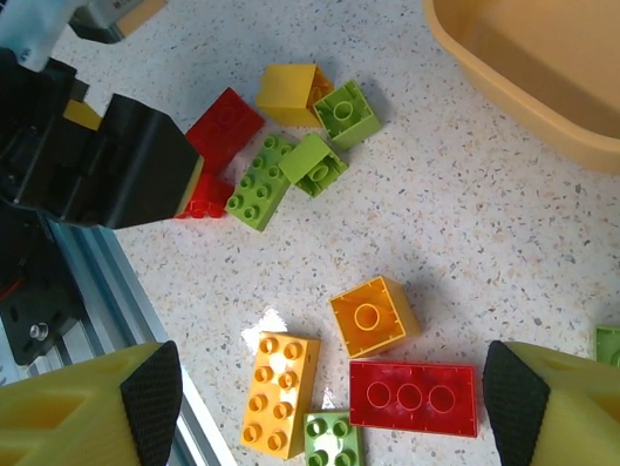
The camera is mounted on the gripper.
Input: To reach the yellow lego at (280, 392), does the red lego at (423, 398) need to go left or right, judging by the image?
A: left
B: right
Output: A
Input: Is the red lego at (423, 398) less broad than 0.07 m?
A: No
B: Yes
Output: B
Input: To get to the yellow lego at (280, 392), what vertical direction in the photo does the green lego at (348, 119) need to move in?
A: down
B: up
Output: A
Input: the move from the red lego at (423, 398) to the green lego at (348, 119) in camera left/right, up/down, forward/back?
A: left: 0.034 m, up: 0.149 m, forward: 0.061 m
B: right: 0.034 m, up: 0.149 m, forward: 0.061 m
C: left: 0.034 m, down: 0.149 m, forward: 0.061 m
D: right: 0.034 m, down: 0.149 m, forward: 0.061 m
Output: A
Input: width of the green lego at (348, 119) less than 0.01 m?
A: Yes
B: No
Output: B
